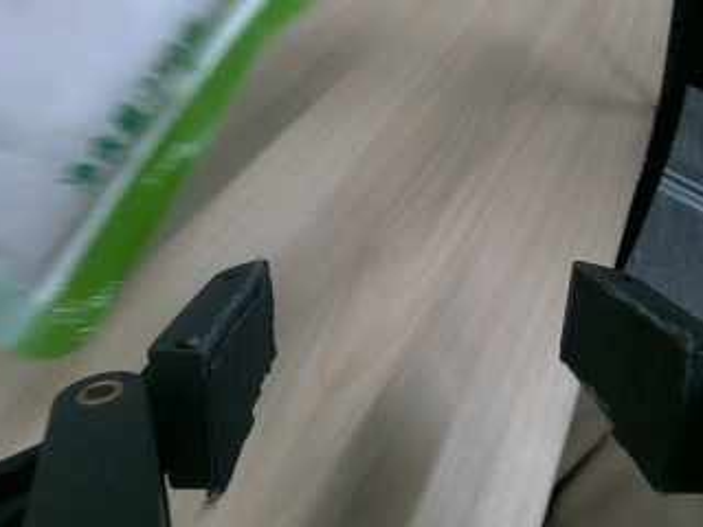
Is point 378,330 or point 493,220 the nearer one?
point 378,330

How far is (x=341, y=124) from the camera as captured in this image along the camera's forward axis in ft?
0.64

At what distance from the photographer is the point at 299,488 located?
12.5cm

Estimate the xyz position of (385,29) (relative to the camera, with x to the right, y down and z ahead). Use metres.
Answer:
(0.017, -0.115, 0.233)

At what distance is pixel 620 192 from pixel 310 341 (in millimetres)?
147

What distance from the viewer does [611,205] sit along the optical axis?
0.19m

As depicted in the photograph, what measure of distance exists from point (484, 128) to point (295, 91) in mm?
83

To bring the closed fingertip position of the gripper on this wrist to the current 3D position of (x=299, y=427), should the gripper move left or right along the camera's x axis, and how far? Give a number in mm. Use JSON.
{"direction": "left", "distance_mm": 30}

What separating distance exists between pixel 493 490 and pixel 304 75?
174 millimetres

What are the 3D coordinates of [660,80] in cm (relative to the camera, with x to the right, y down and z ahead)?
(16.6, -9.9, 24.5)

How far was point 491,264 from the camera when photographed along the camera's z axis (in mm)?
169

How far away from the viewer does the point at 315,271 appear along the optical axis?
0.522ft

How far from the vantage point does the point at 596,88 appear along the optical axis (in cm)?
23.2

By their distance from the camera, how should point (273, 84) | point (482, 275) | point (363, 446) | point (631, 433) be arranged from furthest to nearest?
point (273, 84)
point (482, 275)
point (363, 446)
point (631, 433)

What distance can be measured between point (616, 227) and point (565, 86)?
0.09m

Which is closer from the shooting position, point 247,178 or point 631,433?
point 631,433

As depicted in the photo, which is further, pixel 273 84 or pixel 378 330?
pixel 273 84

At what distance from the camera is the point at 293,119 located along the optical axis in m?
0.19

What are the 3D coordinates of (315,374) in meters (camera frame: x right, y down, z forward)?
(-0.011, 0.033, 0.141)

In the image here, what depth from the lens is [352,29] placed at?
0.23 meters

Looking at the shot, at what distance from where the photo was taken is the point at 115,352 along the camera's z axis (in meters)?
0.14

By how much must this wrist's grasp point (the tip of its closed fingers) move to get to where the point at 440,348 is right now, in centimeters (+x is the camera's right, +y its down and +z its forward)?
(1.2, 1.9, 3.8)

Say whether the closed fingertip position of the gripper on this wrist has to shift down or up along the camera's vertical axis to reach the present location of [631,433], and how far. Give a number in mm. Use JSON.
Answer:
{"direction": "down", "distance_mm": 21}

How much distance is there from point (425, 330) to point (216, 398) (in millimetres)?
92

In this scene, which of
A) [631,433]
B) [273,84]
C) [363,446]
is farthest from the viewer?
[273,84]

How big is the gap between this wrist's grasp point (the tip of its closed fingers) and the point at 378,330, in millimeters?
41

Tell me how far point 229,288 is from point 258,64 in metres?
0.15
